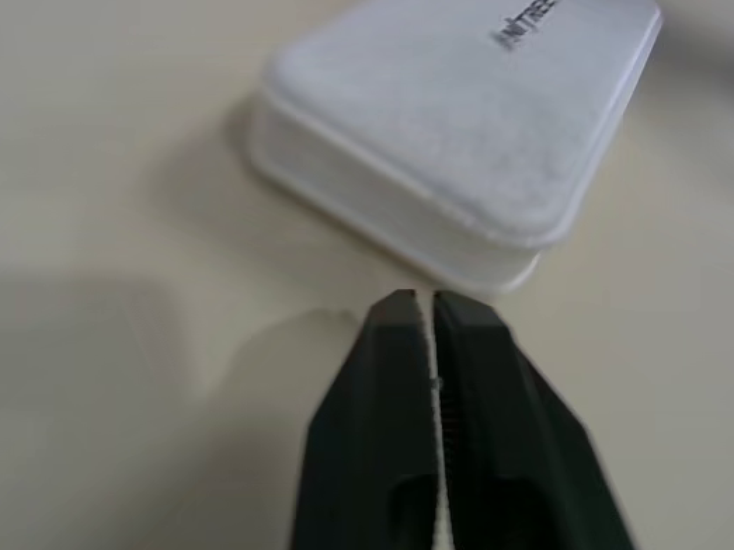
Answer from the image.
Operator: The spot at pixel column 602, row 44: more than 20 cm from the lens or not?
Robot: no
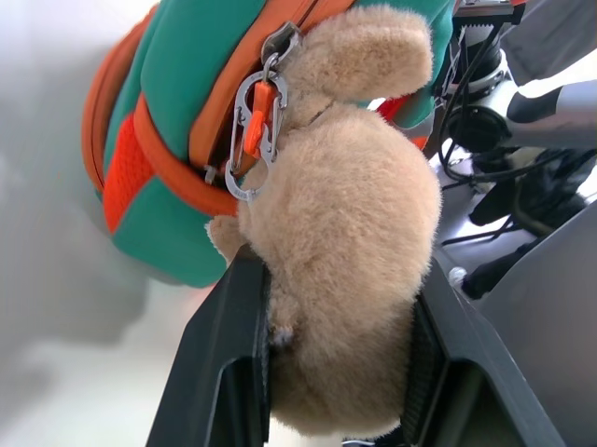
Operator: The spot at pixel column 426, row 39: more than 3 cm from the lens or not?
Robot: yes
